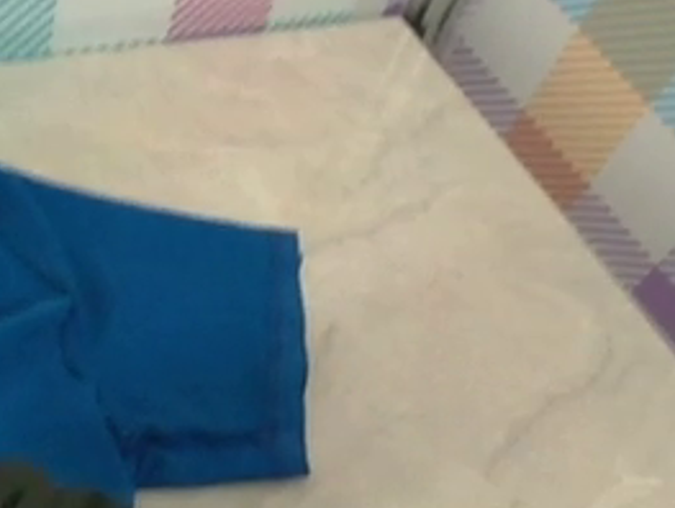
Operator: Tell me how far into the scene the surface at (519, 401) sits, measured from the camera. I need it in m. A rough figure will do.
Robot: 0.62 metres.
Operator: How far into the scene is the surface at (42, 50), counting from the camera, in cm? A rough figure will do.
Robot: 68 centimetres.
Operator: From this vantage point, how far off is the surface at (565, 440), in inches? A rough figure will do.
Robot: 24 inches.
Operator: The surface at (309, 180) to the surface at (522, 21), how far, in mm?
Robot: 269 millimetres.
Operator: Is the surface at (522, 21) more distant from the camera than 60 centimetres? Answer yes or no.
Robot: Yes.
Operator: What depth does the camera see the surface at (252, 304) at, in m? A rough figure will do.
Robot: 0.58 metres.
